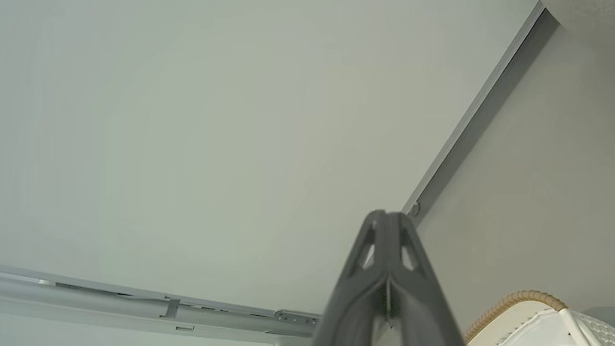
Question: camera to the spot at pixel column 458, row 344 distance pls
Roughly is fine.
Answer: About 0.06 m from the camera.

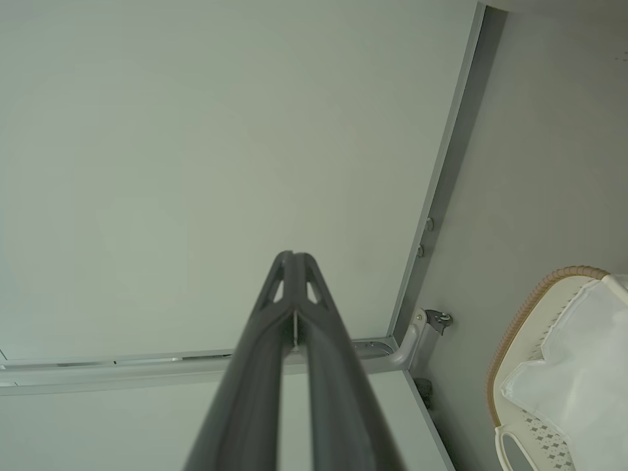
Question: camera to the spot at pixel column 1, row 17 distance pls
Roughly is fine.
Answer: About 0.45 m from the camera.

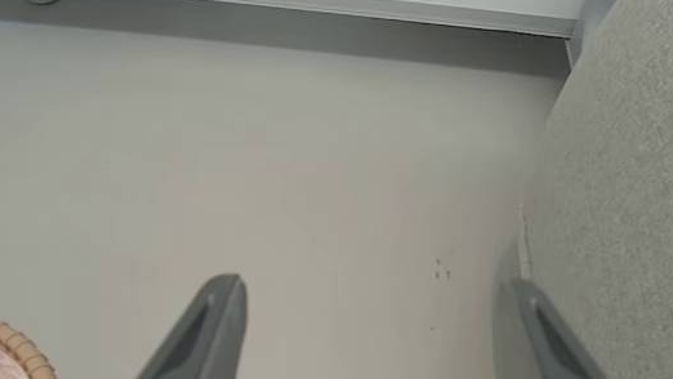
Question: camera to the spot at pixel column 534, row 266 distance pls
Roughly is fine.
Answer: About 0.34 m from the camera.

